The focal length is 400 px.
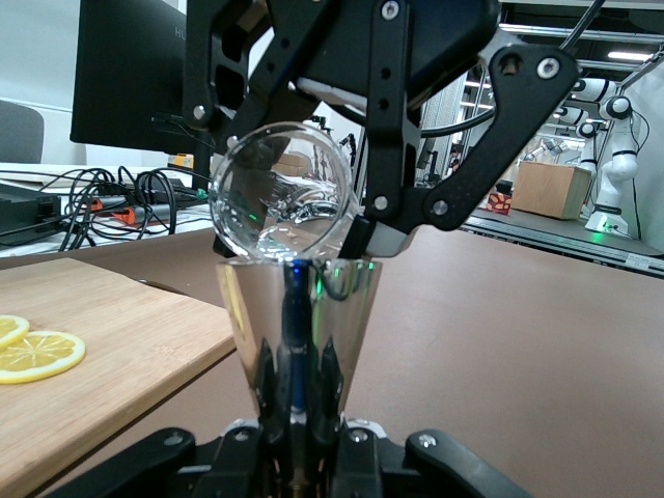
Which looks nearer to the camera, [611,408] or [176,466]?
[176,466]

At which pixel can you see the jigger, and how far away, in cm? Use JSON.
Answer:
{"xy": [298, 332], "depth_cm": 10.2}

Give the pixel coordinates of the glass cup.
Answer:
(282, 192)

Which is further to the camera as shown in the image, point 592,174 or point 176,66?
point 592,174

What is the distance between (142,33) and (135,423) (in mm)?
845

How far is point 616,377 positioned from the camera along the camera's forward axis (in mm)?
427

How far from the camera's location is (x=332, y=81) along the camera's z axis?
0.152 m

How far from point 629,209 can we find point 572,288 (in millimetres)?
1828

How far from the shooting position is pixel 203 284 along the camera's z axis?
1.542 feet

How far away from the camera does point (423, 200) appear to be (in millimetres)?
148

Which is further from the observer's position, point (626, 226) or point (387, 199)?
point (626, 226)

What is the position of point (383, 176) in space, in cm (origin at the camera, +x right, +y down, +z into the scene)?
(1.7, -2.8, 14.5)

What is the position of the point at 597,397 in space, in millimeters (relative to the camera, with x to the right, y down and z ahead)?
(245, 135, 373)

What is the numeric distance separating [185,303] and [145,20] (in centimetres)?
72.7

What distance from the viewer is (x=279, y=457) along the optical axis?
11.0 centimetres

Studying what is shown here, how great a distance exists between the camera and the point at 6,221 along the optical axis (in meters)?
0.482

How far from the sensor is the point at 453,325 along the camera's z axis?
49.0 cm

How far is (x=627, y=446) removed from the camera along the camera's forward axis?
0.309m

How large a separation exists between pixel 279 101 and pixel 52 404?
0.209 m
